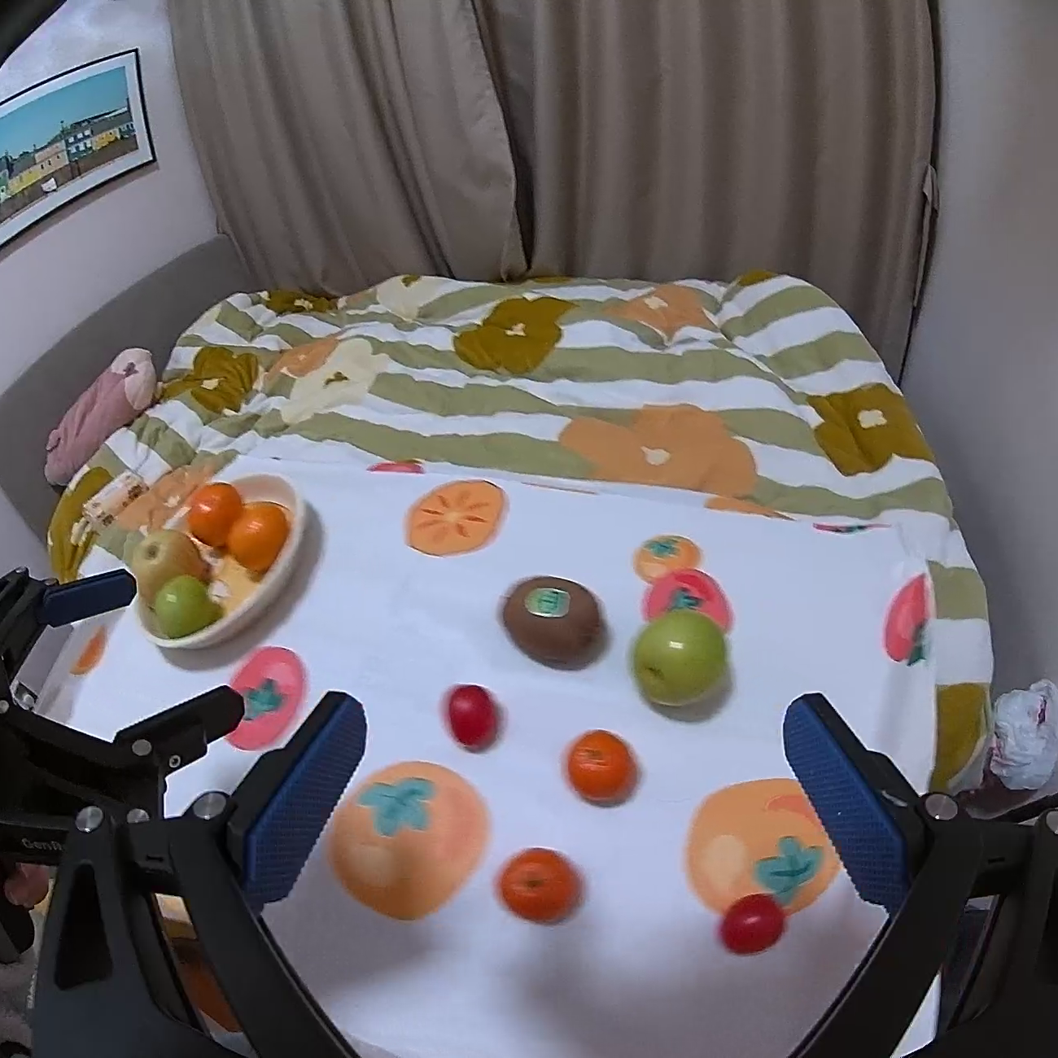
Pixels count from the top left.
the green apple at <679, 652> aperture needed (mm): 53
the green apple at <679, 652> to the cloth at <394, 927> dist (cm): 22
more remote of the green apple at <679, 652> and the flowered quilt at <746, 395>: flowered quilt
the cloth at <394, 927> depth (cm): 20
